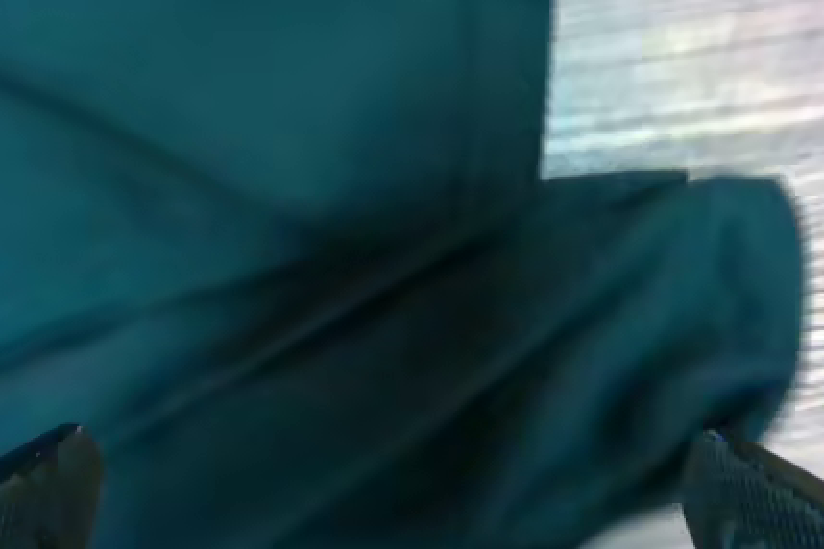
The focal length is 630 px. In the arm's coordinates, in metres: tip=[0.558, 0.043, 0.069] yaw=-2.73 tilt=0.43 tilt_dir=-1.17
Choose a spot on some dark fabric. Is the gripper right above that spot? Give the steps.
Dark fabric: pixel (175, 223)
Spot straight below the gripper: (388, 362)
Offset right in the picture ≈ -0.057 m
Offset up in the picture ≈ 0.037 m
Picture right, in the arm's axes = (cos(yaw), sin(yaw)) = (cos(-2.73), sin(-2.73)) = (-0.916, -0.400)
Picture up, in the arm's axes = (-sin(yaw), cos(yaw)) = (0.400, -0.916)
Move = offset right * picture right + offset up * picture up = -0.057 * (-0.916, -0.400) + 0.037 * (0.400, -0.916) = (0.067, -0.011) m
Goal = tip + move = (0.558, 0.043) + (0.067, -0.011) = (0.625, 0.032) m
Distance to move = sqrt(0.067^2 + (-0.011)^2) = 0.068 m
Lined up (within 0.02 m)? 0.068 >= 0.02, so no
